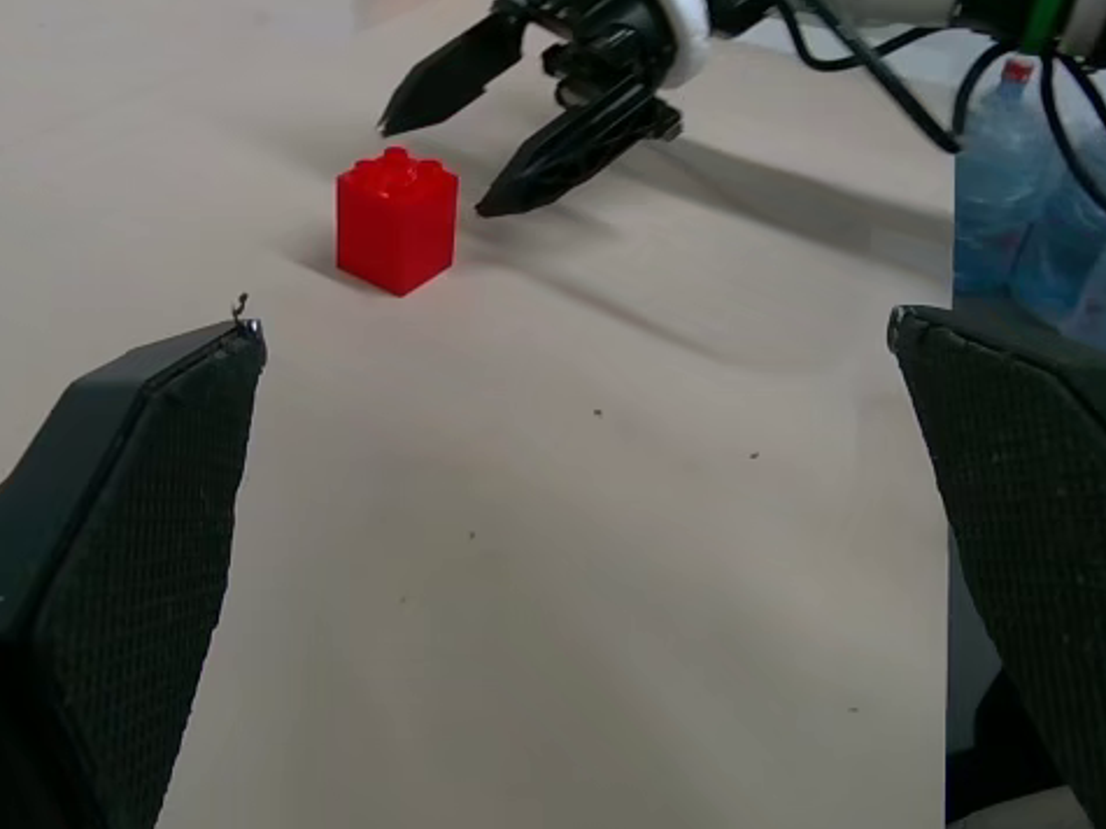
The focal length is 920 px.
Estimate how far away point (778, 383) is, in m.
0.295
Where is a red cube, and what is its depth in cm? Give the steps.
Pixel: (396, 199)
Edge pixels: (398, 147), (398, 294)
Apparent size = 294 - 147 = 147 px
Physical size ~ 5.1 cm
Depth = focal length * physical size / apparent size = 920 * 5.1 / 147 = 31.9 cm
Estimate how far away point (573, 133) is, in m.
0.342
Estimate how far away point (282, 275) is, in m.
0.325
